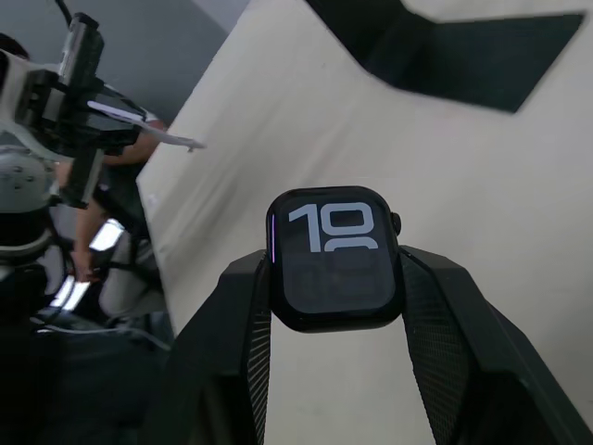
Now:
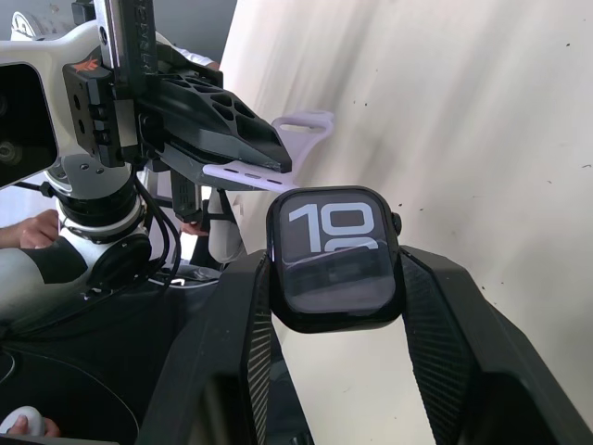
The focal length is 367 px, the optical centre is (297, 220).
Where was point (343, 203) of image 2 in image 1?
moved
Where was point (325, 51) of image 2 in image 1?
[267, 144]
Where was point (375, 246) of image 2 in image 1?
moved
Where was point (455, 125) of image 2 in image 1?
hidden
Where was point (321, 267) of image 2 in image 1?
moved
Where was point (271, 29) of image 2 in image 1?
[224, 113]
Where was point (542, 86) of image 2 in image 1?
[394, 201]
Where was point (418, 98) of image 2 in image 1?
hidden
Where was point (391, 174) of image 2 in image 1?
hidden
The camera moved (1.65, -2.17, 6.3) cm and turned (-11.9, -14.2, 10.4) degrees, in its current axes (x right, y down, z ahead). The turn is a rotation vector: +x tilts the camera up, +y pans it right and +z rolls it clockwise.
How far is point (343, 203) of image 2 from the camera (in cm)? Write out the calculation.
Match in image 1: it moved, so can't triangulate
Estimated depth: about 10.1 cm
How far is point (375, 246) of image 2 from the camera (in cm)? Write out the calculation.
Match in image 1: it moved, so can't triangulate
Estimated depth: about 9.5 cm
